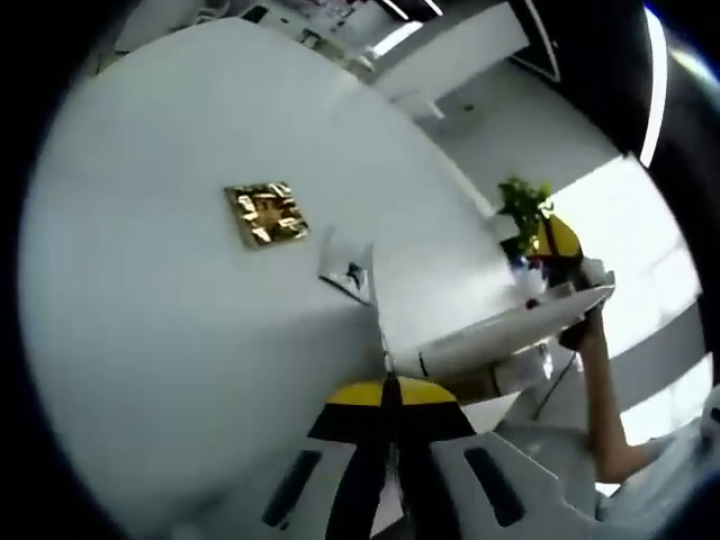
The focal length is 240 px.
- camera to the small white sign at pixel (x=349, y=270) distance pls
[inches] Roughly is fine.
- 9 in
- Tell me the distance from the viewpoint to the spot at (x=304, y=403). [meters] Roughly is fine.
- 0.13 m
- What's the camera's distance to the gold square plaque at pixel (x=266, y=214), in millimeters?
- 172 mm
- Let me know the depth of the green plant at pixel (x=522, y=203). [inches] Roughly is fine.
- 34 in
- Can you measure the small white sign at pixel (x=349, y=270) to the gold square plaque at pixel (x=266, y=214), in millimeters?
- 90 mm
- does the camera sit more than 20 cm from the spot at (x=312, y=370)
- No
